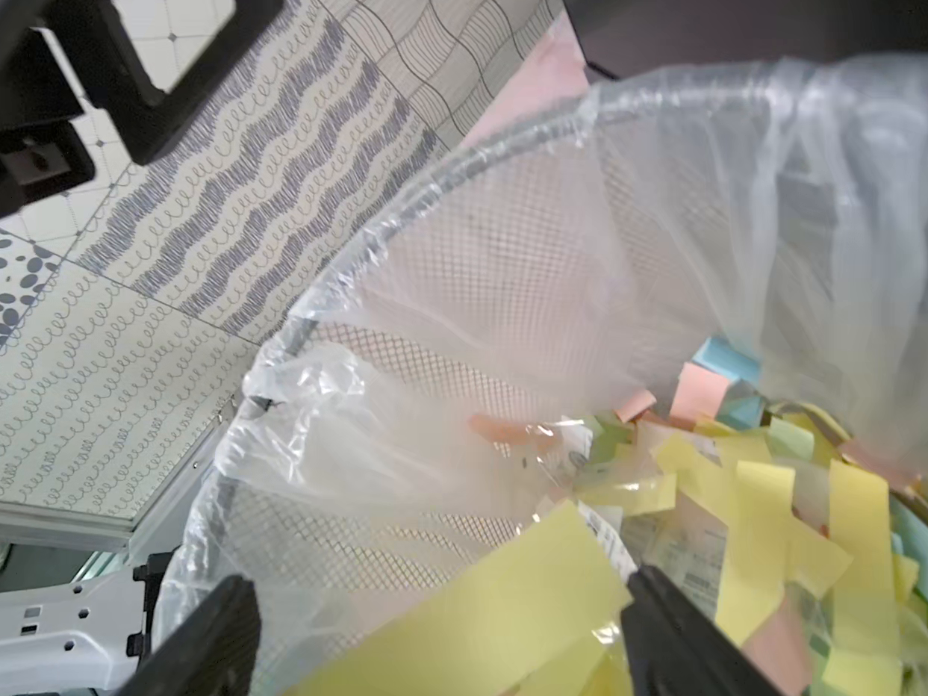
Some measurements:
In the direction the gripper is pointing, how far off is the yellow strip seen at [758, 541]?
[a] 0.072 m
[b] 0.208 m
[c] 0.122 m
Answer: [a]
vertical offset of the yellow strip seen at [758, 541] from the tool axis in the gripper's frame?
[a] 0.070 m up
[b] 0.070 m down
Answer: [b]
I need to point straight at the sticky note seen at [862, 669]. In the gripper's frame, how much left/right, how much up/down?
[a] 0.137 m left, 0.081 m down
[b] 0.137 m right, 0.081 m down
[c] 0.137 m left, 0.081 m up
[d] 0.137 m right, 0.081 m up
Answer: [b]
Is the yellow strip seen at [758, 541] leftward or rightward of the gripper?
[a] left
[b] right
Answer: [b]
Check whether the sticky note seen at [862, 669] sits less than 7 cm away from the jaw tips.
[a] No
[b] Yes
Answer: [a]
